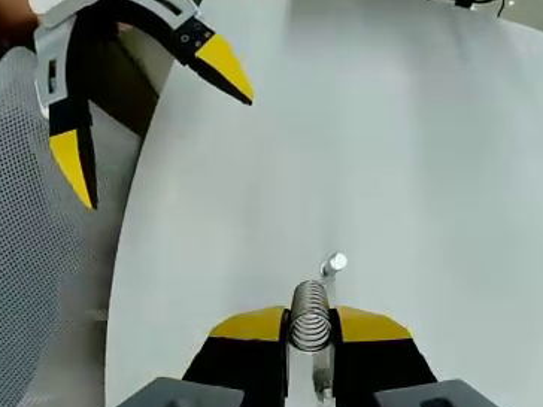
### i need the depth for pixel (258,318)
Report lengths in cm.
10.2 centimetres

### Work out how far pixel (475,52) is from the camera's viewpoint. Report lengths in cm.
33.1 centimetres

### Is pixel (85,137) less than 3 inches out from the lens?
No

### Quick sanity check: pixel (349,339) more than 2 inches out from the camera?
Yes

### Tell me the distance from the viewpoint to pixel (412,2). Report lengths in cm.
37.1 centimetres

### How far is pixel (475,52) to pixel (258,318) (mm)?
437 millimetres

